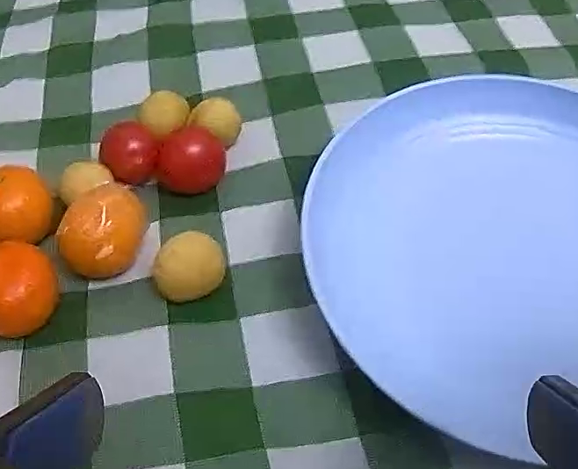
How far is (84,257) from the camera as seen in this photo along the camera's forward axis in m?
0.260

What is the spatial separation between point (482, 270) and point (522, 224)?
0.035 metres

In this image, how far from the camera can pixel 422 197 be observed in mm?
294

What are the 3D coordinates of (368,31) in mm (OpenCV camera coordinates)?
(47, -123, 380)

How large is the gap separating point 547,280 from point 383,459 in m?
0.108

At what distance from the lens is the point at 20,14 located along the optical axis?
0.404 m

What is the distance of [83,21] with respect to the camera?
0.393 m

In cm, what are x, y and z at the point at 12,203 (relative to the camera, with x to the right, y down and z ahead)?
(-12.2, -1.3, 26.9)

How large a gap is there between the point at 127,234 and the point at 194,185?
49 millimetres

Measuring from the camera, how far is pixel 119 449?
22.2 centimetres

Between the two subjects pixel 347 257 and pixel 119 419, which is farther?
pixel 347 257

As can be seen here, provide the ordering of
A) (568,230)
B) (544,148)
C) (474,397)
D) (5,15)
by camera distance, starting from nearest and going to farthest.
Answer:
1. (474,397)
2. (568,230)
3. (544,148)
4. (5,15)

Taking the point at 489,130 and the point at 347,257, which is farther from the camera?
the point at 489,130

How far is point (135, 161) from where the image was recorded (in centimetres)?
30.1

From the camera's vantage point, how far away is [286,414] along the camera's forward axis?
9.10 inches

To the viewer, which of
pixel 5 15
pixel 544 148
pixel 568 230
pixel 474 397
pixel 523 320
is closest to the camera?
pixel 474 397

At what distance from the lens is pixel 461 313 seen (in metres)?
0.255

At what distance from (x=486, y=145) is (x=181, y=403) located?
191mm

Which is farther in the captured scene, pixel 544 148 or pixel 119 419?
pixel 544 148

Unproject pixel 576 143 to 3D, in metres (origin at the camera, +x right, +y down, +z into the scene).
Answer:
(0.147, -0.046, 0.310)

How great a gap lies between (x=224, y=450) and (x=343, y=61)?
0.231m

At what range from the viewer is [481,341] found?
0.247 meters

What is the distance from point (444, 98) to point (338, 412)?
6.55 inches
